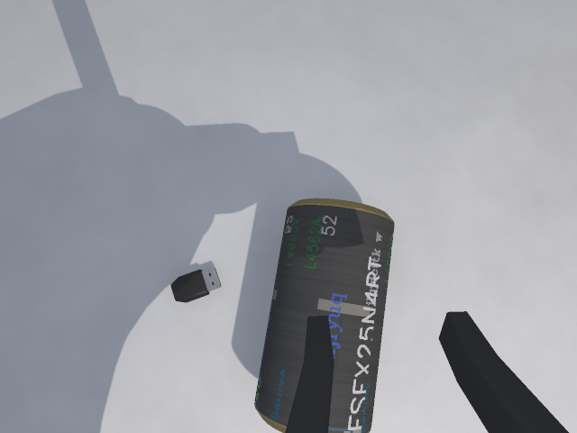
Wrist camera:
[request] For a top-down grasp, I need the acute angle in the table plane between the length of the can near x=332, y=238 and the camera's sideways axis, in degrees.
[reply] 81
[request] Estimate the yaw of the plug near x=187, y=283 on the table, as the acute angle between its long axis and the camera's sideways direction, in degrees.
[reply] 20
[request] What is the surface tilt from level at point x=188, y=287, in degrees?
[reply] 0
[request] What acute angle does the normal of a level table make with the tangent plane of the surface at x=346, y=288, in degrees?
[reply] 84
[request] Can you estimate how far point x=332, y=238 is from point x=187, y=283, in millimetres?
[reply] 105
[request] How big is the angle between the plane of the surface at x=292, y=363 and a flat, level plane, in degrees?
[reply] 33
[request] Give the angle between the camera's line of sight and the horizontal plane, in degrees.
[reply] 80
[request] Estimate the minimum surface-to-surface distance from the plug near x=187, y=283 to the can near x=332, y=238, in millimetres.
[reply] 39
